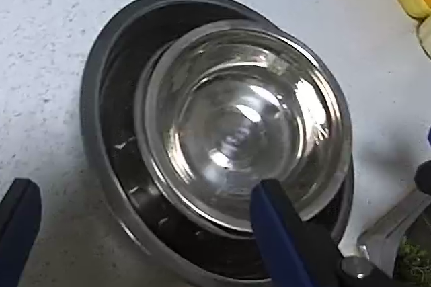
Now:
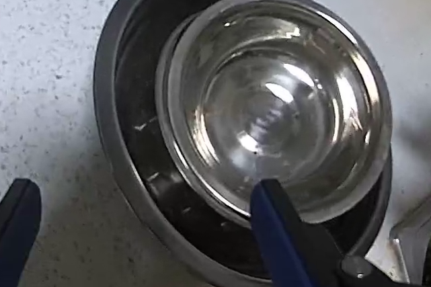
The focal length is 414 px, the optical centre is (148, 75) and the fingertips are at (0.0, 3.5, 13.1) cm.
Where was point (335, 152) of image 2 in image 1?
[299, 165]
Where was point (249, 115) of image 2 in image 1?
[219, 134]
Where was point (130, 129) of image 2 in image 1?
[111, 147]
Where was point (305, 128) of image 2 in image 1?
[272, 144]
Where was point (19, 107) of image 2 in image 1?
[11, 128]
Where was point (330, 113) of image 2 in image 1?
[295, 130]
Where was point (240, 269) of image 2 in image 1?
[223, 272]
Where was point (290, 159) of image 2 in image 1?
[258, 173]
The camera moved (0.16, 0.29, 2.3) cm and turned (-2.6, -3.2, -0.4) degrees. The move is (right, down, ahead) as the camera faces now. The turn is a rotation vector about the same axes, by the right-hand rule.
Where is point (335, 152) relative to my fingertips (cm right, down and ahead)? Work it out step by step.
Same point in image 1: (299, 165)
Lens distortion: too large to triangulate
Estimated depth ≈ 20.8 cm
Right of the camera ≈ 10.3 cm
Down from the camera ≈ 4.2 cm
From the fingertips = (right, down, depth) - fingertips = (10.3, 4.2, 20.8) - (0.0, 3.5, 13.1) = (10.3, 0.7, 7.7) cm
Is that point where the fingertips would close? no
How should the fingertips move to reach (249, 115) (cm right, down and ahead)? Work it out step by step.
Same point in image 1: (219, 134)
Lens distortion: small
Corrected for the turn = (219, 134) rotated by (2.6, 3.2, 0.4) degrees = (242, 116)
Disparity in x = 242 - 249 = -7 px, too small to triangulate
Estimated depth ≈ 21.4 cm
Right of the camera = (x - centre x) * depth / focal length = (249 - 148) * 21.4 / 414 = 5.2 cm
Down from the camera = (y - centre y) * depth / focal length = (115 - 75) * 21.4 / 414 = 2.1 cm
From the fingertips = (right, down, depth) - fingertips = (5.2, 2.1, 21.4) - (0.0, 3.5, 13.1) = (5.2, -1.4, 8.3) cm
Is that point where the fingertips would close? no
